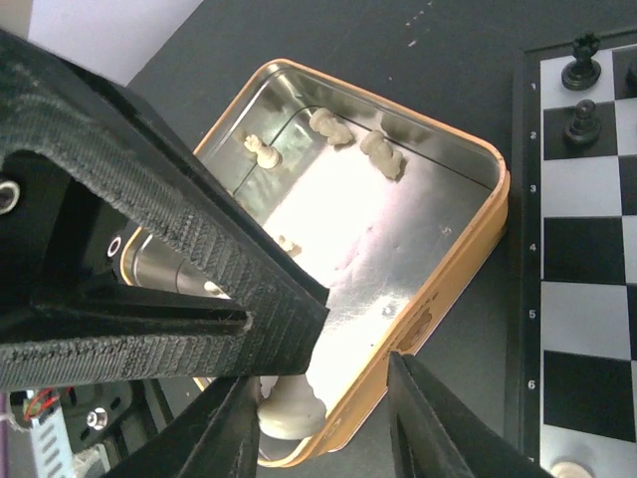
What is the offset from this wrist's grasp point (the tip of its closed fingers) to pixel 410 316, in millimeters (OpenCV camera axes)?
(40, 1, 78)

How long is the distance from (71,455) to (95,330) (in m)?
0.30

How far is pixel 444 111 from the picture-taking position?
0.26m

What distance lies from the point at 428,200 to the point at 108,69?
0.47m

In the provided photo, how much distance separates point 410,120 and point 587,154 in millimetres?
89

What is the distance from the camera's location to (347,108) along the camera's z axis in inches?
9.92

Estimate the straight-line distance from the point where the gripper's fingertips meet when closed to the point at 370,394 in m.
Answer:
0.11

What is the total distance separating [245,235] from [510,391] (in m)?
0.16

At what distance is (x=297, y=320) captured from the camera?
7.8cm

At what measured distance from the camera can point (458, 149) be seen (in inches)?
7.83

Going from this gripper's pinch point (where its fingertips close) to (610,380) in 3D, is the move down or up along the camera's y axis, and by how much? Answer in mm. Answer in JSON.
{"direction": "down", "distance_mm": 25}

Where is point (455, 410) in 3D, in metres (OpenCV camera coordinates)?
(0.023, 0.028, 0.063)

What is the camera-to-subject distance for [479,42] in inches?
10.26

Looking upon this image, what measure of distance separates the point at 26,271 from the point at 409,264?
0.19m

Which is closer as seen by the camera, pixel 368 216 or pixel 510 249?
pixel 510 249

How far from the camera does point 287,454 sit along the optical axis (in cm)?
17.4

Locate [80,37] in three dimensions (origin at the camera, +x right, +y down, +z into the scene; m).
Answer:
(-0.283, -0.244, 0.464)

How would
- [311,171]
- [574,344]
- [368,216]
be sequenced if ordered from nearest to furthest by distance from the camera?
[574,344], [368,216], [311,171]

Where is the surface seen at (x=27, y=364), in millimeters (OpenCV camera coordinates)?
(-48, 21, 64)

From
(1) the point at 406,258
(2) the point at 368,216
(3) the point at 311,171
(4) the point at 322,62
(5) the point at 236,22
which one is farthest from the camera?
(5) the point at 236,22

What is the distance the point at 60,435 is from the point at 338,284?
0.841 feet

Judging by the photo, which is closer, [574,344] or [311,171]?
[574,344]

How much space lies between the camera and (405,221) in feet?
0.78

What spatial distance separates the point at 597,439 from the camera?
15.6 cm

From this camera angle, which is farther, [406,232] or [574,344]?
[406,232]

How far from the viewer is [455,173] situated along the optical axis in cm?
23.4

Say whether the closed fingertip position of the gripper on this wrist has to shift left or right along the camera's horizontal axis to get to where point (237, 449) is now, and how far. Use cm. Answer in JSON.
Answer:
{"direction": "left", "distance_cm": 1.8}
